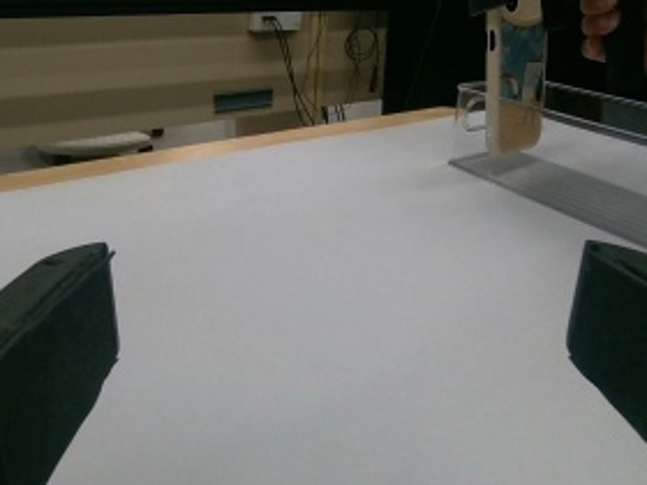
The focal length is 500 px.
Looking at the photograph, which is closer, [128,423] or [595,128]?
[128,423]

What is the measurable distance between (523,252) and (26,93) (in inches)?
52.52

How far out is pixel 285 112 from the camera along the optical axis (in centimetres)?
171.7

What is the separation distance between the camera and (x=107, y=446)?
7.40 inches

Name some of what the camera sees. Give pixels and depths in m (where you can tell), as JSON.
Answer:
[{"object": "case", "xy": [516, 63], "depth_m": 0.434}, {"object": "long clear plastic rack", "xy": [629, 204]}]

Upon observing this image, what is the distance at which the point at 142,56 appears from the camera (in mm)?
1364

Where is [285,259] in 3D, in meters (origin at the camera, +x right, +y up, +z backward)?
(-0.025, -0.011, -0.318)

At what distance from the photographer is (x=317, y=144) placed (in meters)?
0.519

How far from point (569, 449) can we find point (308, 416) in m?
0.104

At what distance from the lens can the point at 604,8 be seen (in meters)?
0.367

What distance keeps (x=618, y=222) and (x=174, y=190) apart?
0.342 meters

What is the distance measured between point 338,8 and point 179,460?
131.0cm

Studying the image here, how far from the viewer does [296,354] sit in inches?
9.53

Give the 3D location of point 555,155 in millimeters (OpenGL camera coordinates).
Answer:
(206, 78, -461)

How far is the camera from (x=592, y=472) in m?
0.197

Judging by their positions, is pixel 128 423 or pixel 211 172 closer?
pixel 128 423

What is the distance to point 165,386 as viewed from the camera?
0.711 ft

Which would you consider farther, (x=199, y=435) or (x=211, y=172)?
(x=211, y=172)
